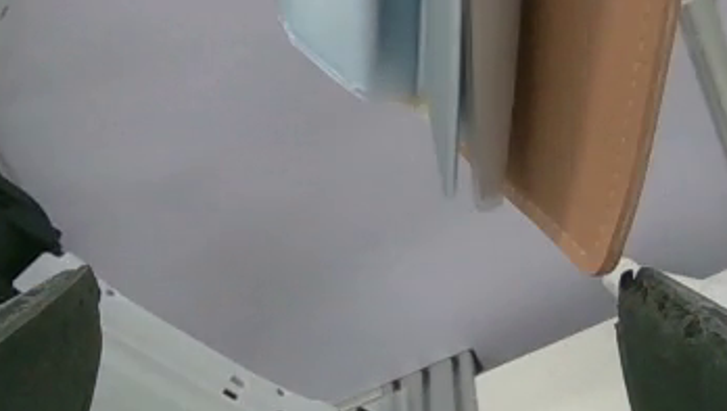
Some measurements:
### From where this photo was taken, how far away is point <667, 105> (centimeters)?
That's 73.4cm.

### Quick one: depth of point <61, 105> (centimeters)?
Estimated at 75.4cm.

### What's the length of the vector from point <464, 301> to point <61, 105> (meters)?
Approximately 0.386m.

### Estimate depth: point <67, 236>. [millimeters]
I'd estimate 802mm.

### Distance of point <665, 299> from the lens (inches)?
5.1in.

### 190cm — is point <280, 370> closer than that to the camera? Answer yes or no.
Yes.

